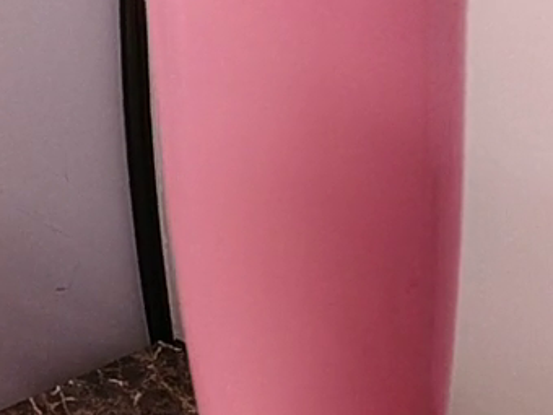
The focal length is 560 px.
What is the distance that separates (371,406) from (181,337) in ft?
2.799

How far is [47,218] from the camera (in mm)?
723

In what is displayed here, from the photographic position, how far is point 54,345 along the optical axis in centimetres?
75.3

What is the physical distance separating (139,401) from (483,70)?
22.08 inches

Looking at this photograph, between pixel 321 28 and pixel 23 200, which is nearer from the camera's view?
pixel 321 28

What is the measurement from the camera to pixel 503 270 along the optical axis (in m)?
0.457

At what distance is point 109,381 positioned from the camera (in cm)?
71.8

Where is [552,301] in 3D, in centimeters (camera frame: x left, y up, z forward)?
(-23.3, -8.1, 42.9)

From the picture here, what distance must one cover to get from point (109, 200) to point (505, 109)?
1.872 feet

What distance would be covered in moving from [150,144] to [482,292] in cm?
51.4

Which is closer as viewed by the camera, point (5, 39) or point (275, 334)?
point (275, 334)

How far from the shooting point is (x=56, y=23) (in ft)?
2.223

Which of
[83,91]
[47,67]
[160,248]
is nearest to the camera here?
[47,67]

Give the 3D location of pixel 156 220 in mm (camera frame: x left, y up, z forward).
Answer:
(179, -19, 822)

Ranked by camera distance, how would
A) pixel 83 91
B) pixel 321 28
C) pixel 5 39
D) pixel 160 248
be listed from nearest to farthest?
pixel 321 28 → pixel 5 39 → pixel 83 91 → pixel 160 248

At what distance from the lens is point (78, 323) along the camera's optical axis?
0.779 meters

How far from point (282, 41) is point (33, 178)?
726 mm

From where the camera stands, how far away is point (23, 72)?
659 mm

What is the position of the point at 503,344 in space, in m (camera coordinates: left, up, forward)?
(-0.205, -0.126, 0.469)

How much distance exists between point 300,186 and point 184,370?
744 mm

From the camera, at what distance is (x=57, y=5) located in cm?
67.4

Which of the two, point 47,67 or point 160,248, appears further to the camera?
point 160,248

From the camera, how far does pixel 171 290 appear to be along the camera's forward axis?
85.8 centimetres
